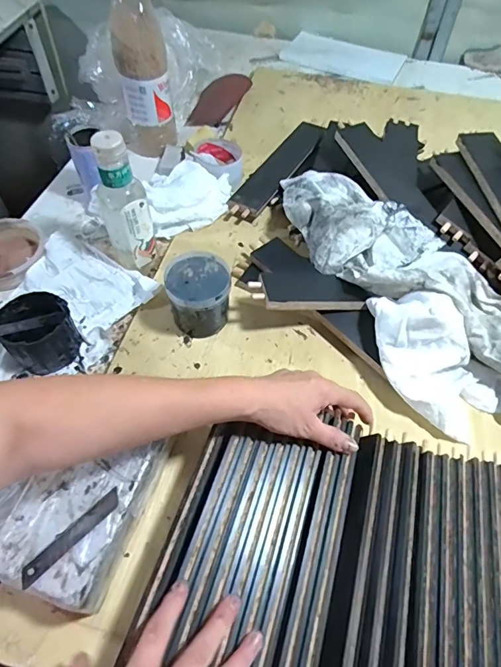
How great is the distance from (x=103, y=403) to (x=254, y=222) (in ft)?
1.546

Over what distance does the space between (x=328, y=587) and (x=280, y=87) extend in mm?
977

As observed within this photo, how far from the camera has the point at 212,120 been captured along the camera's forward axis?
0.948 meters

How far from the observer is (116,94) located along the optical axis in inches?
33.87

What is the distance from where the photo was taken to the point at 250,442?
0.455 metres

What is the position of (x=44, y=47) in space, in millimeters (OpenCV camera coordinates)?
(-581, -807, 1238)

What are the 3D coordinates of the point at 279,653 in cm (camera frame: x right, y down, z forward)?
(2.3, 25.8, 35.4)

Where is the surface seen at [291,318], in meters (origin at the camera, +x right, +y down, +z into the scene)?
(0.058, -0.021, 0.614)

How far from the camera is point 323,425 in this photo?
1.449ft

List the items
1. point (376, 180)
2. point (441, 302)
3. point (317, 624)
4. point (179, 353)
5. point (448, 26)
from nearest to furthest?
point (317, 624), point (441, 302), point (179, 353), point (376, 180), point (448, 26)

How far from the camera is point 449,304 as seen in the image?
0.513m

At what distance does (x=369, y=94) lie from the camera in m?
1.004

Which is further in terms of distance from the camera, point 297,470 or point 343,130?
point 343,130

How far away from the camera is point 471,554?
1.320 feet

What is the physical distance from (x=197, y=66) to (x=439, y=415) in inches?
34.91

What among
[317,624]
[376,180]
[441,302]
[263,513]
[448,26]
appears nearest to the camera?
[317,624]

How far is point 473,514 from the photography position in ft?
1.383

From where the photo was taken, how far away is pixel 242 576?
385 millimetres

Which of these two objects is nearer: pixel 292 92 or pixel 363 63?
pixel 292 92

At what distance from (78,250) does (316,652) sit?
0.596 m

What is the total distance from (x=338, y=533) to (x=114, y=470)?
0.722 ft

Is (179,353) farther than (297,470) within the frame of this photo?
Yes

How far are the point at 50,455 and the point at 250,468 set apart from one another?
0.637 ft
